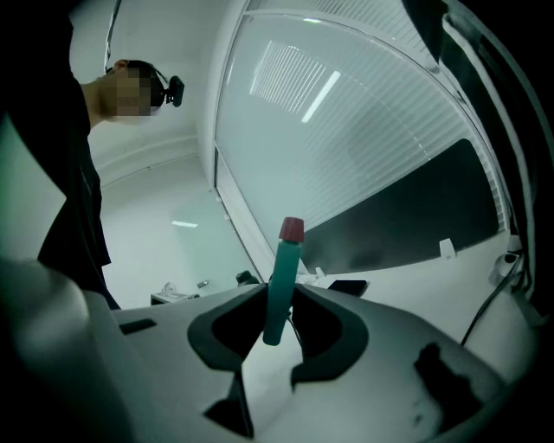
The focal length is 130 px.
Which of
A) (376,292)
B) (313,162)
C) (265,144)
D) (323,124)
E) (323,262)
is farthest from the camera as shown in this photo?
(265,144)

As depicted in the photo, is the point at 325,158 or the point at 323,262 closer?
the point at 325,158

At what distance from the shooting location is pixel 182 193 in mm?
2004

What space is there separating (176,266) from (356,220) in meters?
2.353

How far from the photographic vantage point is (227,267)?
1942 millimetres

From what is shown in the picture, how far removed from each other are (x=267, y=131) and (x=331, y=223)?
1.919 feet

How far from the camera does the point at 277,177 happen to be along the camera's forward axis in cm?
72.5

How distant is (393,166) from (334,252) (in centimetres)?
38.4

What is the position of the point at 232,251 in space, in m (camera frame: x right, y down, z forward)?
(-0.745, 0.501, 2.037)

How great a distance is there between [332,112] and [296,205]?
1.474ft

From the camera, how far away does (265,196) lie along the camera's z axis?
35.47 inches

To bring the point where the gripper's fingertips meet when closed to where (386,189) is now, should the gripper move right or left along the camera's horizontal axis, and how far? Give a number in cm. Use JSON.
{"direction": "right", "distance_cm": 29.9}

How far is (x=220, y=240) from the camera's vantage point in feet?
6.620

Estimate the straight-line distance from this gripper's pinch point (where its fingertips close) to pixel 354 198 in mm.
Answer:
448

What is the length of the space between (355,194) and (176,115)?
2940mm

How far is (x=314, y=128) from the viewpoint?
434 mm

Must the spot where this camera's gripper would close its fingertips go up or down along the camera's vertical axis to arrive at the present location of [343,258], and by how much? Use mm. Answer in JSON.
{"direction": "down", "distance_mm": 102}

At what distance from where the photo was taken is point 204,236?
76.90 inches

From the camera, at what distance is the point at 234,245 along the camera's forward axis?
2.067 metres

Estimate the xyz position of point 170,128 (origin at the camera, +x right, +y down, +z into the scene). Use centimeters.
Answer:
(-197.0, -168.6, 167.5)

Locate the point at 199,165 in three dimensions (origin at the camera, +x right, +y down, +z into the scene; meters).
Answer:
(-1.557, -1.093, 2.253)

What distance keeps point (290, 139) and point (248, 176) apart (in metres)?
0.535

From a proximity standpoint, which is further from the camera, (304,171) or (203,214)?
(203,214)

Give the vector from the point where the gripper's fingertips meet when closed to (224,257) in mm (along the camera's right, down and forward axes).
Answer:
(-851, 537, 1865)

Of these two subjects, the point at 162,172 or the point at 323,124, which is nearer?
the point at 323,124

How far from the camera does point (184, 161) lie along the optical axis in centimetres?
217.3

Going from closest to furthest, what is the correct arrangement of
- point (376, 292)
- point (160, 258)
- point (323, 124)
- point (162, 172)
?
point (376, 292) → point (323, 124) → point (160, 258) → point (162, 172)
